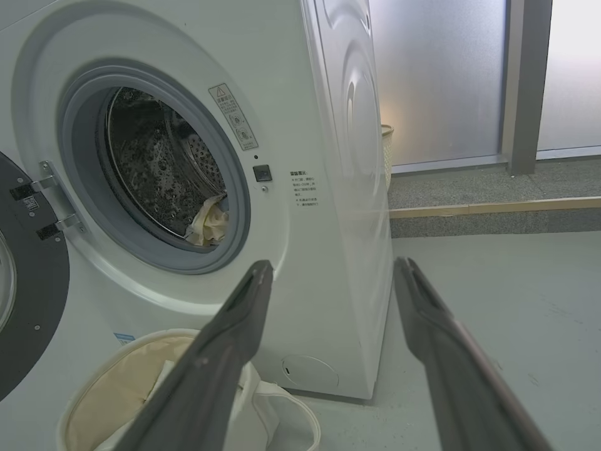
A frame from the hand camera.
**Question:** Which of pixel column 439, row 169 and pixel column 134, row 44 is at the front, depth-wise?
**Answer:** pixel column 134, row 44

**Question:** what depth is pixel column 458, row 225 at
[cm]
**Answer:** 107.1

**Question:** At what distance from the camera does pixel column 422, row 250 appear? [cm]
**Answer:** 106.5

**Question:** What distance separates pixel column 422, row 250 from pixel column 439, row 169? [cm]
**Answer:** 43.2

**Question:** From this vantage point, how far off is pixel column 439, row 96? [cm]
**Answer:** 119.1

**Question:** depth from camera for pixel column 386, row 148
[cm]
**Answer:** 110.1

